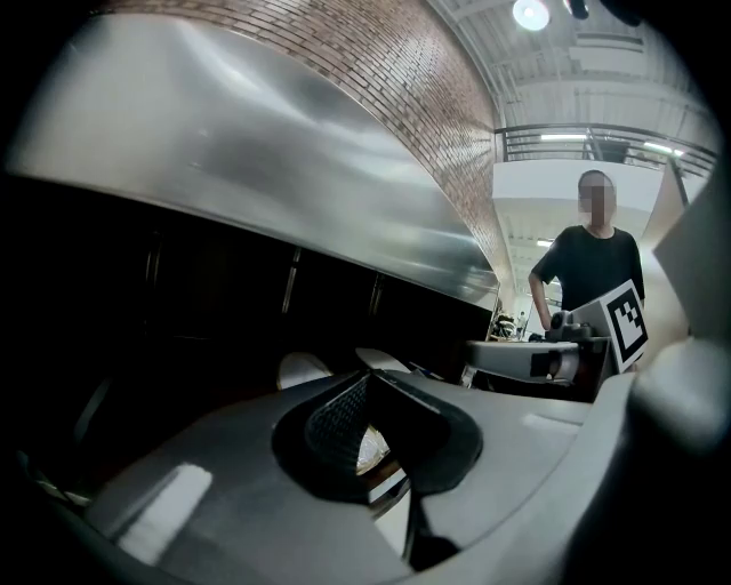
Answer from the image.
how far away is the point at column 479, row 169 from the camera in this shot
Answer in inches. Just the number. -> 59.2
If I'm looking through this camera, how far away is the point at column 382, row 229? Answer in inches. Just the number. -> 3.7
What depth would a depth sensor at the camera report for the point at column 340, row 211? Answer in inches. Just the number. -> 3.0
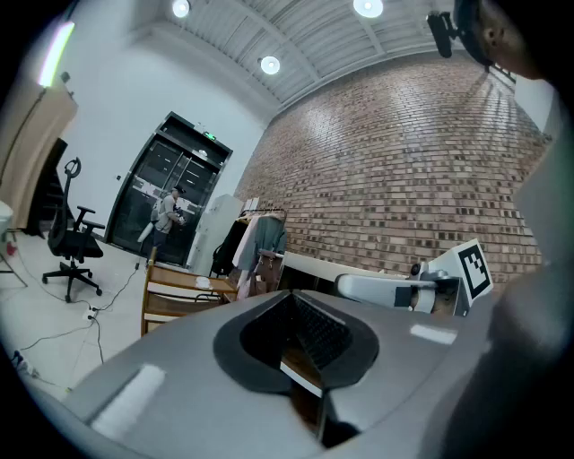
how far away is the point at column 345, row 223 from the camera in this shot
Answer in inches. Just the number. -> 45.7
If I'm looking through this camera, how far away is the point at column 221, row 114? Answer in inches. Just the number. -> 116.5
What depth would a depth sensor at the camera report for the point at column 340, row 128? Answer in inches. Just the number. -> 64.4
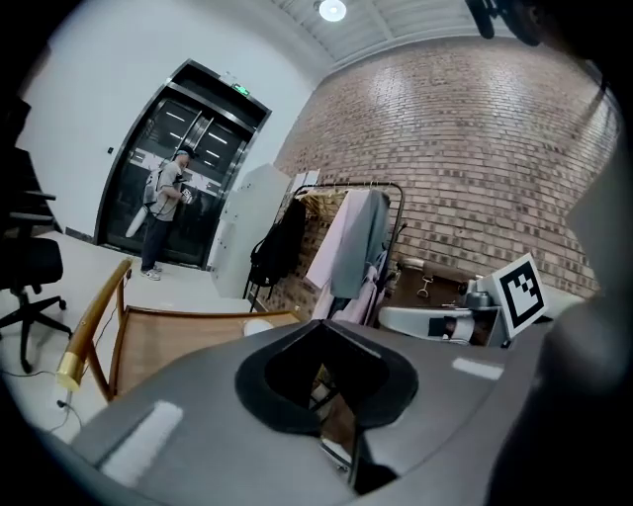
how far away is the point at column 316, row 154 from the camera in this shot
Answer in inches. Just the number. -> 71.0
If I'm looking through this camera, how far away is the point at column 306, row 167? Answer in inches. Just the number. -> 74.0
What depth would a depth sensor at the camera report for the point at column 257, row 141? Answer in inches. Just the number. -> 93.4
